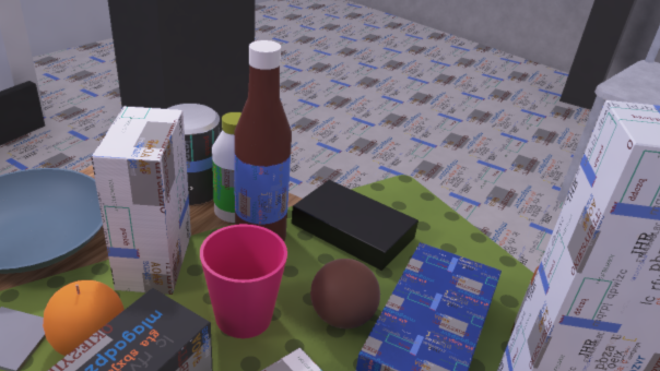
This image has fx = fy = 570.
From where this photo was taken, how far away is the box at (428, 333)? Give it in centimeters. approximately 51.8 centimeters
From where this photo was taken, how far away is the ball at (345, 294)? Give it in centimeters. approximately 52.4 centimeters
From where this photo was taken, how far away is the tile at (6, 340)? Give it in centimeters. approximately 50.0 centimeters
